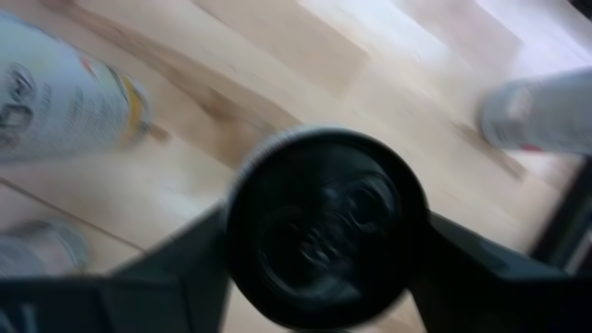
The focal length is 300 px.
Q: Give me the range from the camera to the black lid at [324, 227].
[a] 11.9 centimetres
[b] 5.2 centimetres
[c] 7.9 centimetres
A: [c]
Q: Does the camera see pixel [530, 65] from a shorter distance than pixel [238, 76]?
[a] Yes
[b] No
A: [b]
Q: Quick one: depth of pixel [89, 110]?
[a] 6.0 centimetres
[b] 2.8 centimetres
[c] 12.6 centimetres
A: [c]
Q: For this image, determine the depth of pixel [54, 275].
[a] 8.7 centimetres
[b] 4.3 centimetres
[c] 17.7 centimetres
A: [c]
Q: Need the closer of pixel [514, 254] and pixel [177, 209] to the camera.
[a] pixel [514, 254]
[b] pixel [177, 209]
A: [a]
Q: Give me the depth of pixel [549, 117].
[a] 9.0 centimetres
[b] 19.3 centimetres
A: [b]
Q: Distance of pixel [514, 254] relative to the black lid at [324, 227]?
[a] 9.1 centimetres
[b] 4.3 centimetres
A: [b]
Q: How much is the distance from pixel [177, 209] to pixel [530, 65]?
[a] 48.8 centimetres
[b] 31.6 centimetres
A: [b]
